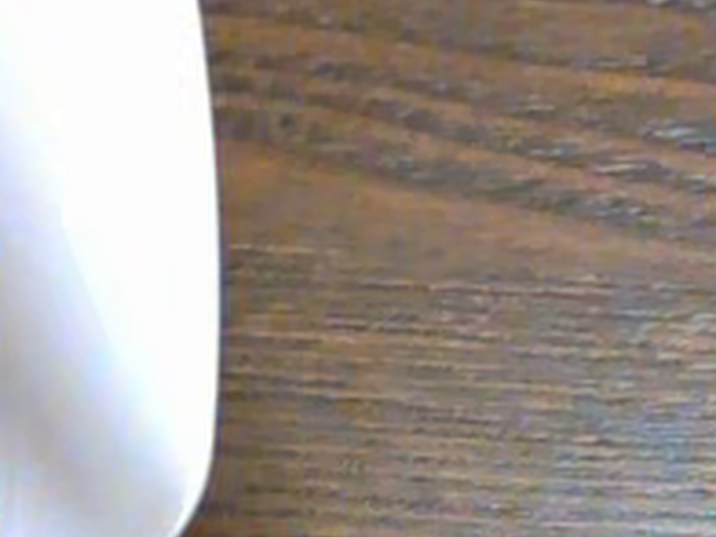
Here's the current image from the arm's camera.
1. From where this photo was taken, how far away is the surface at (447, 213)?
9.2 centimeters
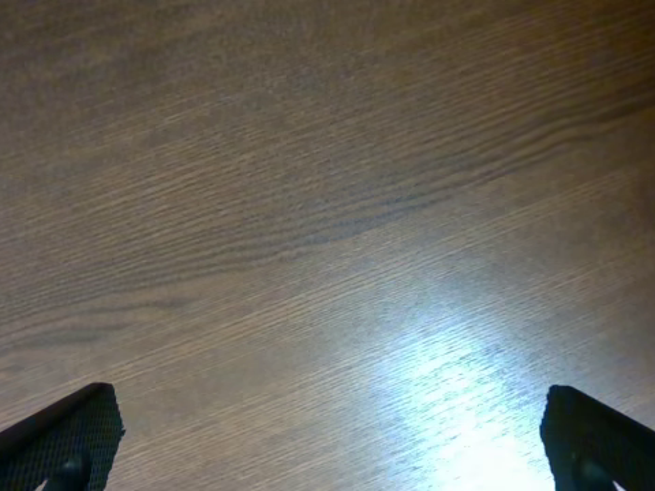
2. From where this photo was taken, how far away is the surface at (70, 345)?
24.4 centimeters
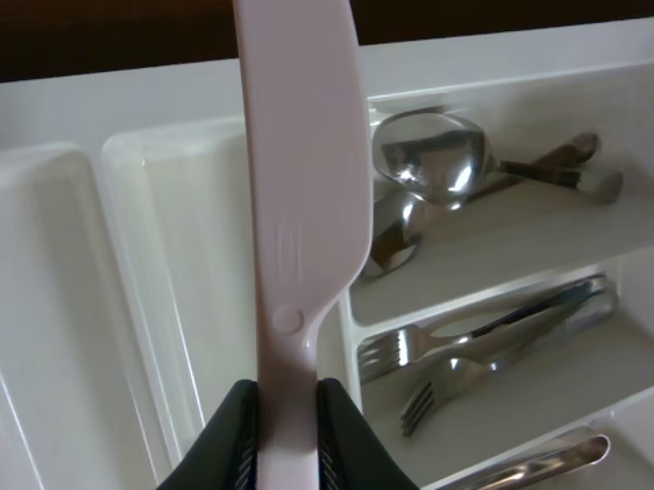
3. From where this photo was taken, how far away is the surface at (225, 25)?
19.5 centimeters
